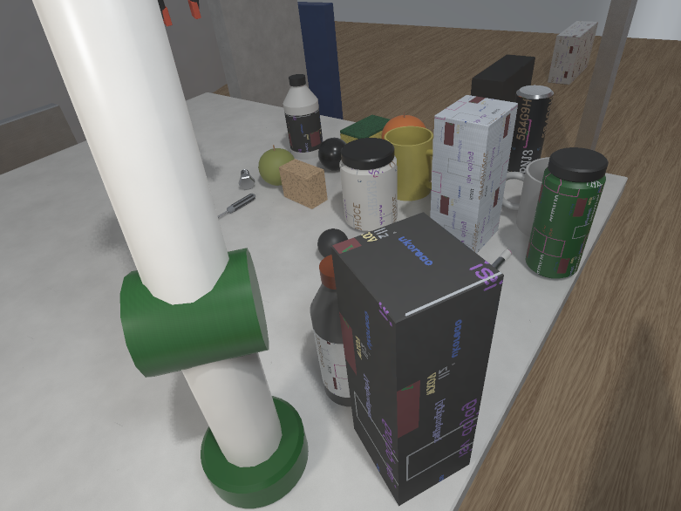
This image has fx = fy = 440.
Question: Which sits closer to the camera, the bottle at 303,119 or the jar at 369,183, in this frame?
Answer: The jar.

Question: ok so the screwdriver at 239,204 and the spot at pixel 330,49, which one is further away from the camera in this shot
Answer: The spot at pixel 330,49.

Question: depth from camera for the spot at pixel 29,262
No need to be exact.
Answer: Approximately 26 in.

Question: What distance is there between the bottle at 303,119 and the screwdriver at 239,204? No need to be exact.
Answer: Approximately 8 in.

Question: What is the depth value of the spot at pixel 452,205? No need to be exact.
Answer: Approximately 22 in.

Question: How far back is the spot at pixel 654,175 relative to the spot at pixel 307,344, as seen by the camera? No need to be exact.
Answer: Approximately 66 in.

